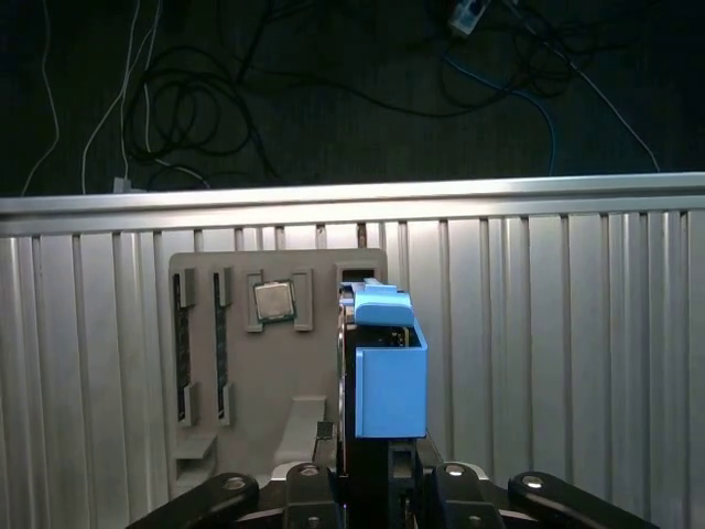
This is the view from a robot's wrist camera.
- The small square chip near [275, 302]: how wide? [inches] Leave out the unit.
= 1.4
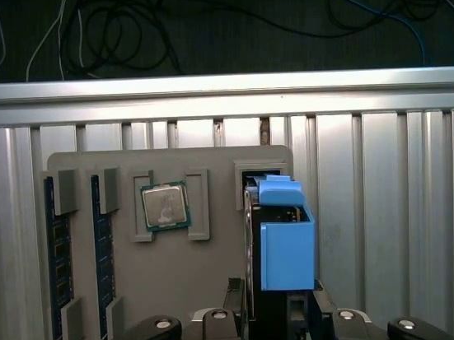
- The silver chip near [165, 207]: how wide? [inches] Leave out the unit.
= 1.3
